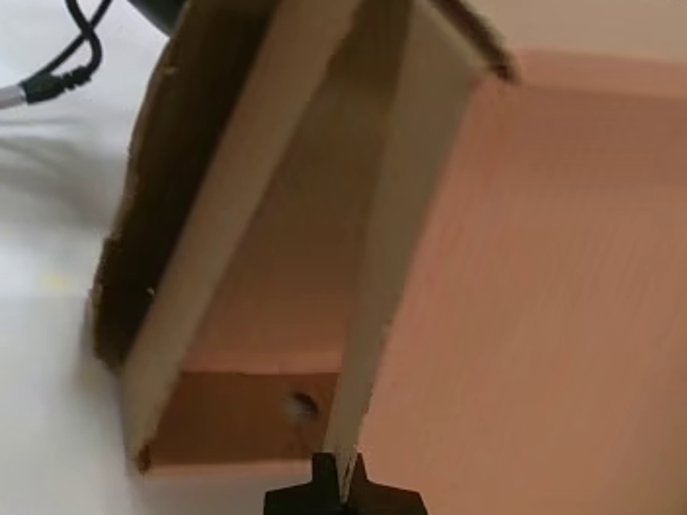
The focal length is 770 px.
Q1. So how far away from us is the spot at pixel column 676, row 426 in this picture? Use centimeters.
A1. Approx. 28cm.

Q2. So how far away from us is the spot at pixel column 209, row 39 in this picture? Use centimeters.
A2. Approx. 24cm.

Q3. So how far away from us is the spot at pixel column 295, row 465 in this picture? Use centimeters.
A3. Approx. 37cm.

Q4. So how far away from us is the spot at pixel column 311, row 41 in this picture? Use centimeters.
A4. Approx. 20cm.

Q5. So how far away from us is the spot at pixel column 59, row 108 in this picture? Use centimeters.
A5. Approx. 48cm.

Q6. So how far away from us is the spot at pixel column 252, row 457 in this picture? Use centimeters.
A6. Approx. 36cm.

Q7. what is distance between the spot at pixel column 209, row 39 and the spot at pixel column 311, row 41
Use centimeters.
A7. Approx. 5cm.

